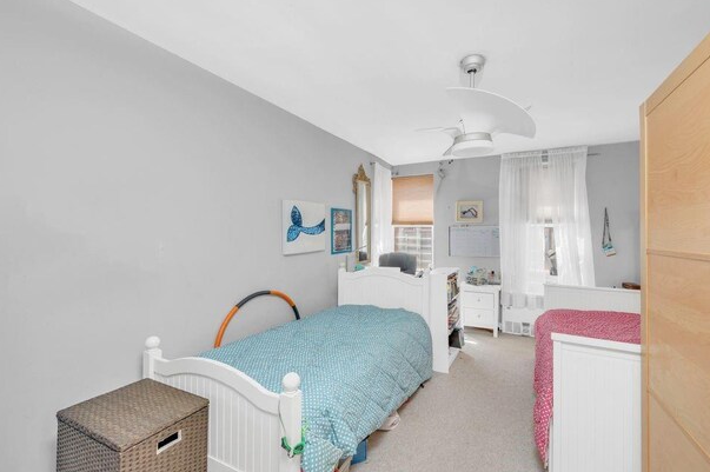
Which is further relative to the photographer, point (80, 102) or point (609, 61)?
point (609, 61)

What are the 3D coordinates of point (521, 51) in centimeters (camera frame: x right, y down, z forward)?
(96, -107, 190)

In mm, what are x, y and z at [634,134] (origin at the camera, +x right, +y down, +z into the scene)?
(3042, -1102, 3544)

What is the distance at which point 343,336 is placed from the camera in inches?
96.1

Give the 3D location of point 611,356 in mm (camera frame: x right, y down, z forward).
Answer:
(1109, 519, 1412)

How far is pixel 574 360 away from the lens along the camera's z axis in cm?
152

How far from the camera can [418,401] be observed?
2.70 metres

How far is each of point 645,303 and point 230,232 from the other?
2277 millimetres

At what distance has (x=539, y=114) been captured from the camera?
293 centimetres

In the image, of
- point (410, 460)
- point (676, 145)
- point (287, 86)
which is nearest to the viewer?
point (676, 145)

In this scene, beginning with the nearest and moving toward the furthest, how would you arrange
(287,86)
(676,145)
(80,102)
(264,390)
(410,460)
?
(676,145) < (264,390) < (80,102) < (410,460) < (287,86)

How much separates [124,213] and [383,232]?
11.0ft

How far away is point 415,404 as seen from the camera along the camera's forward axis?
2664mm

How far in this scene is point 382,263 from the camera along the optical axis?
434cm

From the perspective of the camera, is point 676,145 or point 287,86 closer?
point 676,145

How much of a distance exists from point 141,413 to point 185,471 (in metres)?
0.27

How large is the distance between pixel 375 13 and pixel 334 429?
6.59 ft

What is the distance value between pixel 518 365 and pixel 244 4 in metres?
3.76

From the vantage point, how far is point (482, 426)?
7.72ft

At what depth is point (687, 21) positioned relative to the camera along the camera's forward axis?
1.61m

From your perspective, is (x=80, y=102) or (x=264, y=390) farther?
(x=80, y=102)

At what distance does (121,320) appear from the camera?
1766 millimetres

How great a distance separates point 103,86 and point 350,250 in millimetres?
2629
